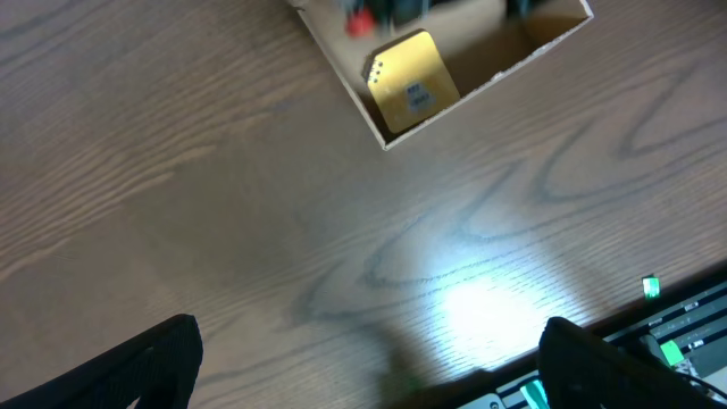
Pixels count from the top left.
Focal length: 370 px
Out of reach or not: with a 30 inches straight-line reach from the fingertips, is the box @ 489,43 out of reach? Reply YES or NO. NO.
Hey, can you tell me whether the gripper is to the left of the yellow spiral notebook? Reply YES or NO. YES.
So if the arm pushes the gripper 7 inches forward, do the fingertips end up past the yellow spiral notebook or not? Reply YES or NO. NO.
